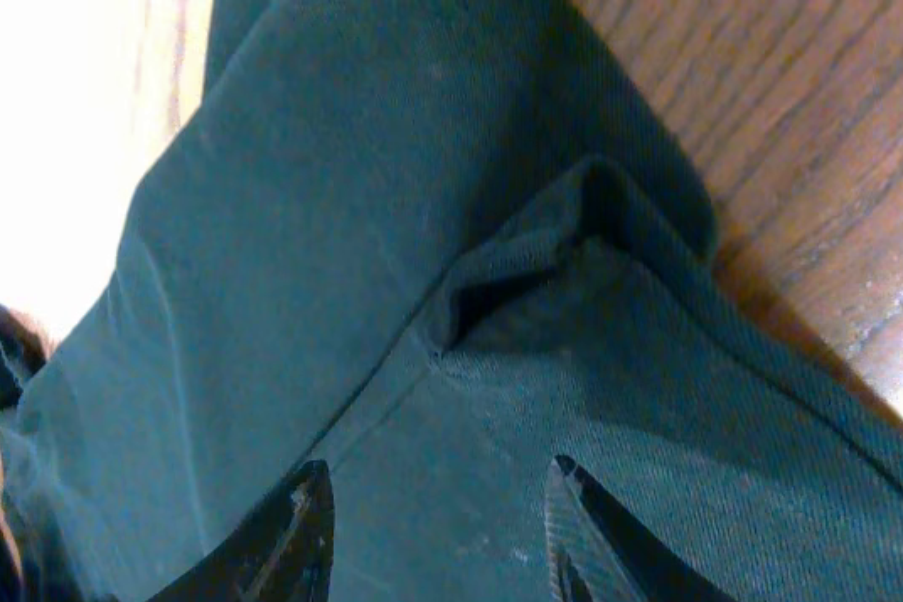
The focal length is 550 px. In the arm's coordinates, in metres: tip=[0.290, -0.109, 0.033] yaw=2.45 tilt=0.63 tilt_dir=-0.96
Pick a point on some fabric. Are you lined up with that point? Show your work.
Fabric: pixel (413, 304)
Spot straight below the gripper: (544, 408)
Gap right in the picture ≈ -0.039 m
Gap up in the picture ≈ 0.019 m
Picture right, in the arm's axes = (cos(yaw), sin(yaw)) = (cos(2.45), sin(2.45)) = (-0.770, 0.638)
Picture up, in the arm's axes = (-sin(yaw), cos(yaw)) = (-0.638, -0.770)
Move = gap right × picture right + gap up × picture up = -0.039 × (-0.770, 0.638) + 0.019 × (-0.638, -0.770) = (0.018, -0.040) m
Target = tip + move = (0.290, -0.109) + (0.018, -0.040) = (0.308, -0.149) m
Length of the move = √(0.018² + (-0.040)²) = 0.044 m
Lined up (within 0.02 m)? 0.044 ≥ 0.02, so no
